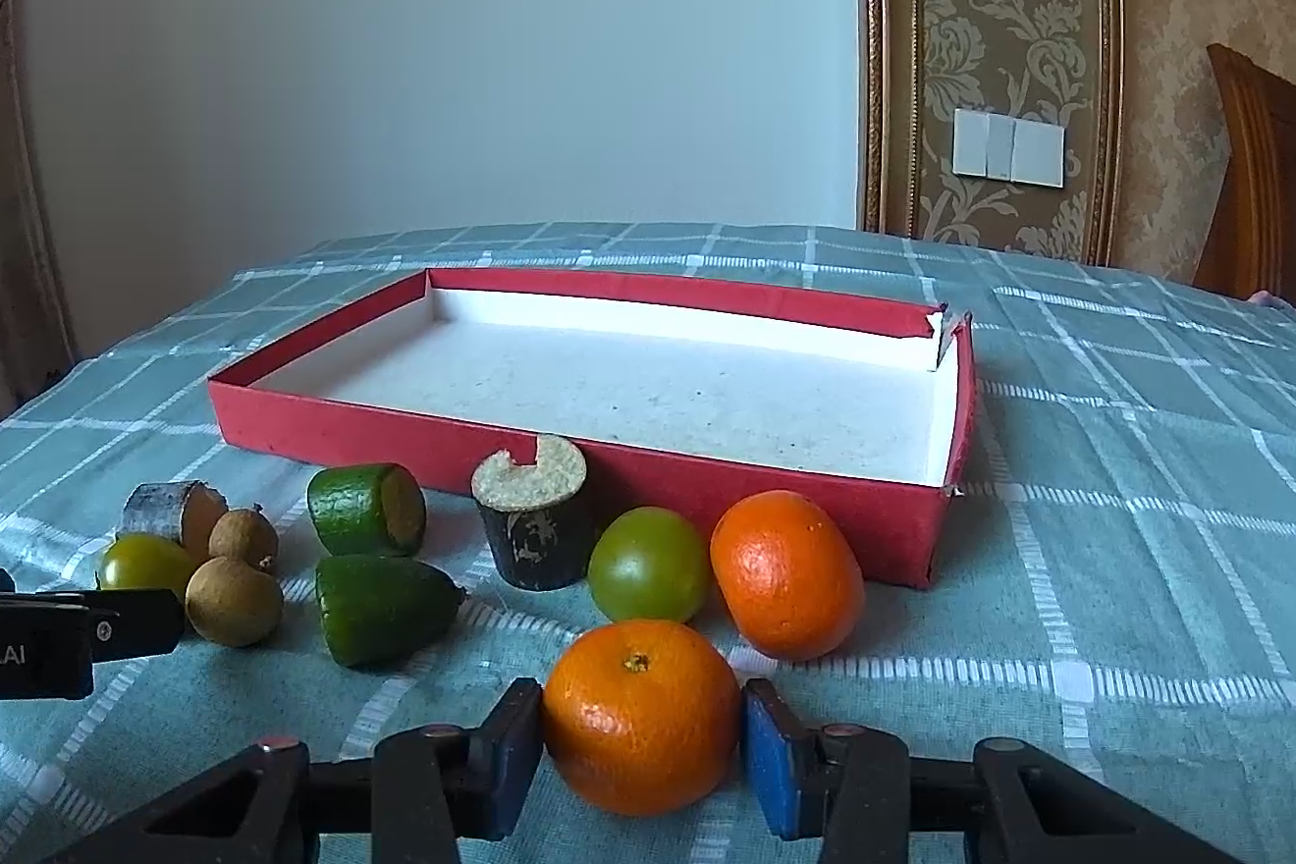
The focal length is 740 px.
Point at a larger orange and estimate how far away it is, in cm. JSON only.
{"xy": [639, 697], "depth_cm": 12.6}
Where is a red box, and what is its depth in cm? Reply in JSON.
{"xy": [699, 396], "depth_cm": 33.4}
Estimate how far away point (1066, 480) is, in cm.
26.5
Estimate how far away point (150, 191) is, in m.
0.838
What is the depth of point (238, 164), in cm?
83.9
